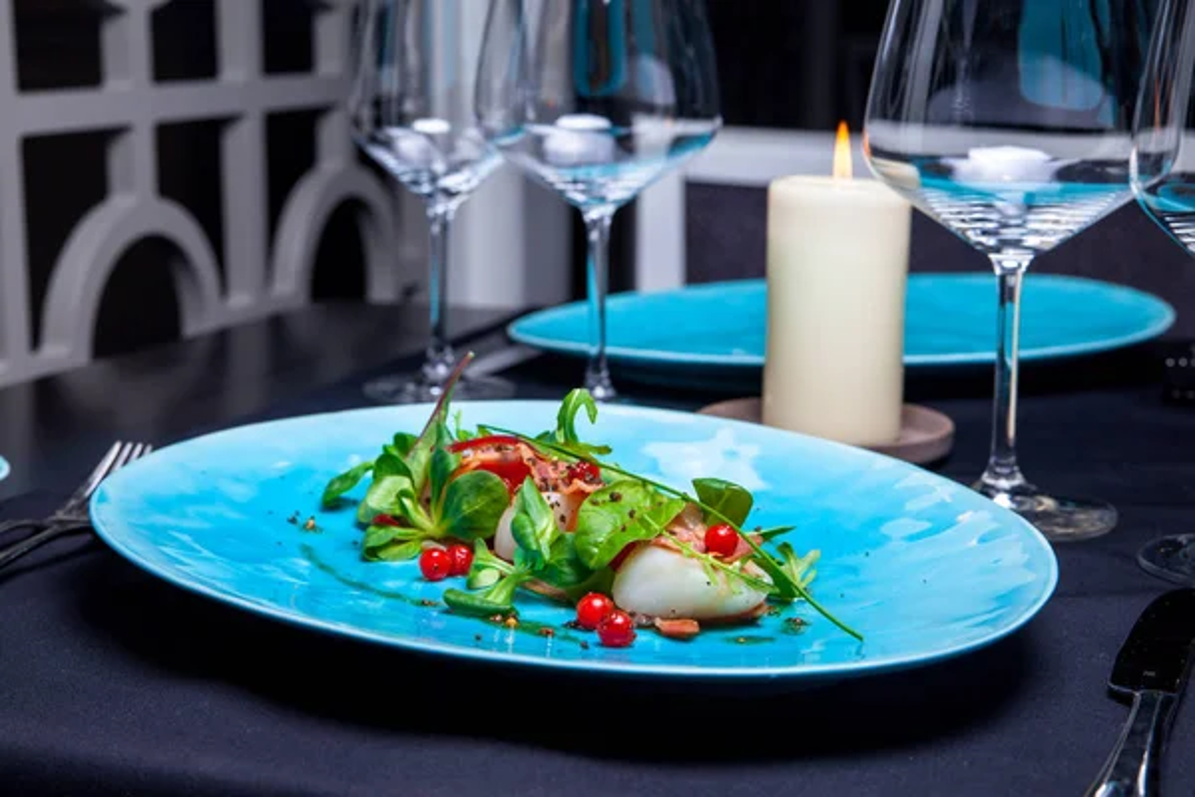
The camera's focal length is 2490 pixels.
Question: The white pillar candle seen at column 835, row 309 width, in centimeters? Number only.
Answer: 5.7

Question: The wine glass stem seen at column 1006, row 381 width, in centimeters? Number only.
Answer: 0.8

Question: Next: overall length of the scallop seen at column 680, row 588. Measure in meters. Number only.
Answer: 0.047

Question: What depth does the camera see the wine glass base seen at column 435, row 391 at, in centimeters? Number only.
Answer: 118.0

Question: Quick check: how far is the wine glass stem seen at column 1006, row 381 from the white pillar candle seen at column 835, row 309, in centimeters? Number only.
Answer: 10.2

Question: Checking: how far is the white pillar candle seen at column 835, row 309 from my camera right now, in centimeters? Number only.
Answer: 104.6

